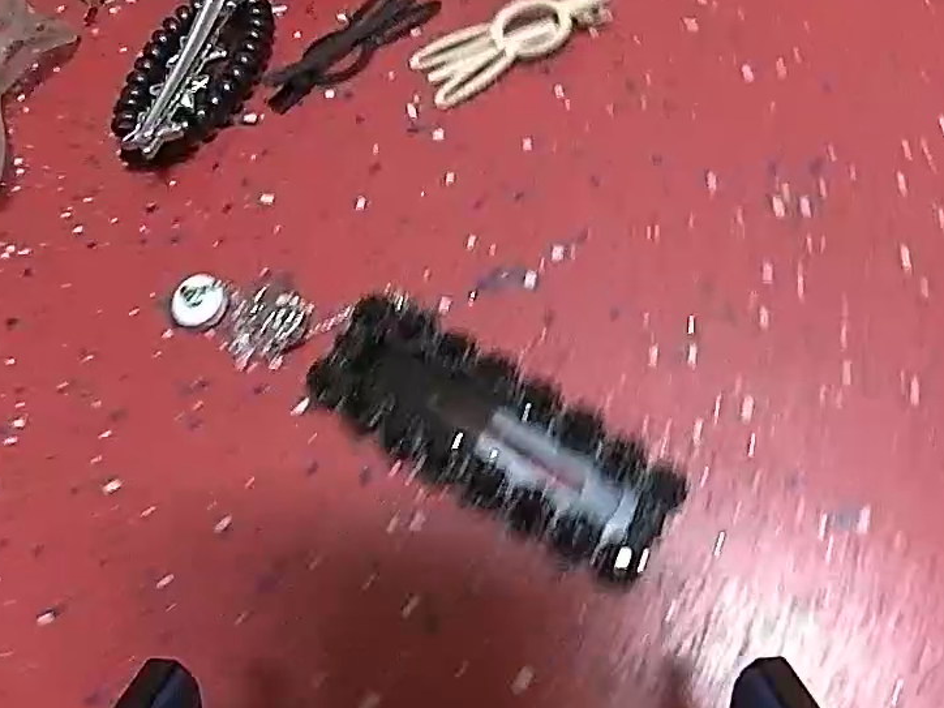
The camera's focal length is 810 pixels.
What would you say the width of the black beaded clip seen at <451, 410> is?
2.7 cm
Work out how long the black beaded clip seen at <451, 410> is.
7.7 cm
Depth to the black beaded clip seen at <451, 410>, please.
16.0 cm
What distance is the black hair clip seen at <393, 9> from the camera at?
19.6 cm
